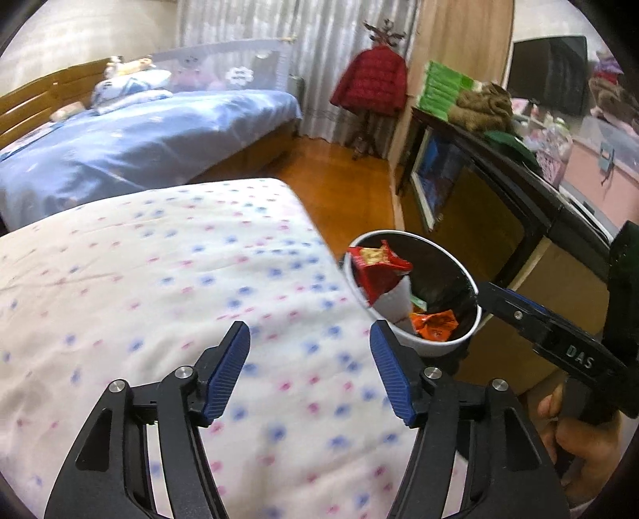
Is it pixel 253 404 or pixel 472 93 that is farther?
pixel 472 93

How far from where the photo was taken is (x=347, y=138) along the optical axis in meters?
2.296

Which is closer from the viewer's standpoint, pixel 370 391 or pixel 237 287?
pixel 370 391

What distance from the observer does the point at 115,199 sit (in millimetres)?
294

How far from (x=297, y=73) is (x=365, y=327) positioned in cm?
261.1

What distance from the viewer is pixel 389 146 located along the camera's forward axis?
6.915 ft

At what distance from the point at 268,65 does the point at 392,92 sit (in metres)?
1.004

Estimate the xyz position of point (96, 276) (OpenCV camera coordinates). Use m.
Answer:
(-0.226, 0.016, 0.191)

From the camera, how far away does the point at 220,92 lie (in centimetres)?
132.2

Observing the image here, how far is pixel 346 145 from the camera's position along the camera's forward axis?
2.333m

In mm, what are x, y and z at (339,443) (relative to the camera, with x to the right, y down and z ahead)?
(21, 122, 132)

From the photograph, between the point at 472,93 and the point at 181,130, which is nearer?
the point at 181,130

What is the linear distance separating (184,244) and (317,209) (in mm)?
1081

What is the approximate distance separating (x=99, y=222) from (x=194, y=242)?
0.170 metres

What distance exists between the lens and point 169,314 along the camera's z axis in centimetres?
18.3

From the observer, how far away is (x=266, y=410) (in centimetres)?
14.4

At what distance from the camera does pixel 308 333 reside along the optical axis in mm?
195

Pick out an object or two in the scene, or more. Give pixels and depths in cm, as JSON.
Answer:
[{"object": "orange foil wrapper", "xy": [433, 323], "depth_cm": 31.9}, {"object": "red padded jacket", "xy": [374, 80], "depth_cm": 159.2}, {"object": "orange wooden floor", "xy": [340, 180], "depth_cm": 162.5}]
